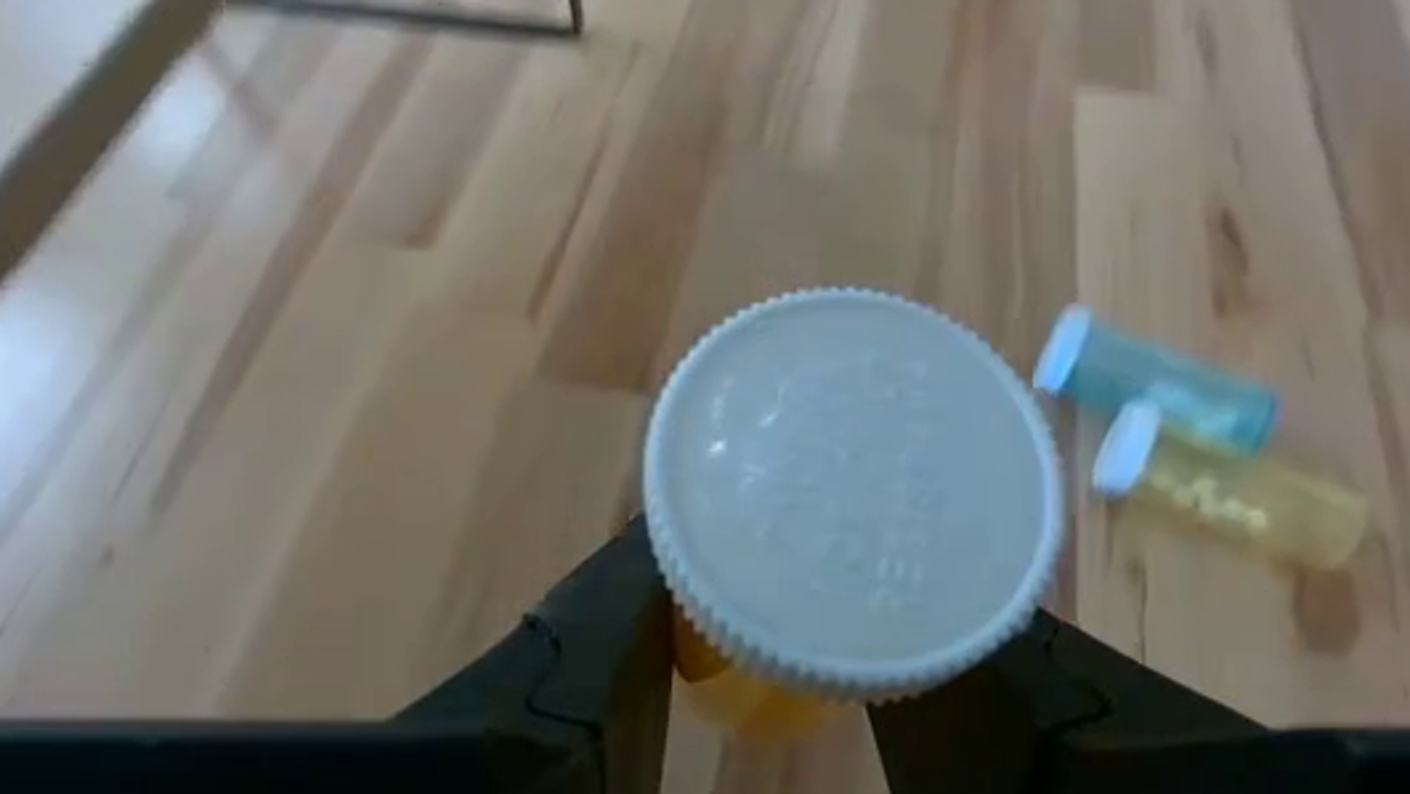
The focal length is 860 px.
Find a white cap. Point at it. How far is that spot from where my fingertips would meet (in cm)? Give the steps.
Where the fingertips would meet: pixel (778, 555), depth ≈ 11.0 cm
White cap: pixel (856, 500), depth ≈ 6.5 cm
Ahead = object depth - fingertip depth = 6.5 - 11.0 = -4.5 cm
Right of the fingertips ≈ 0.2 cm
Down from the fingertips ≈ -1.2 cm
Distance = √(ahead² + right² + down²) = √((-4.5)² + 0.2² + (-1.2)²) = 4.7 cm
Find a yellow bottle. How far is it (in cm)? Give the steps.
Pixel: (1252, 500)
Edge pixels: (1217, 532), (1244, 457)
Span in pixels = √((1244 - 1217)² + (532 - 457)²) = 80 px
Physical span ≈ 2.3 cm
Depth = focal length · physical span / span in pixels = 860 · 2.3 / 80 = 24.7 cm
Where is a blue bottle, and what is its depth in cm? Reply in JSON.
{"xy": [1108, 370], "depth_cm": 25.1}
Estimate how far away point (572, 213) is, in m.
0.312
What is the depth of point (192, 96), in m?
0.354
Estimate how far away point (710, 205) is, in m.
0.311
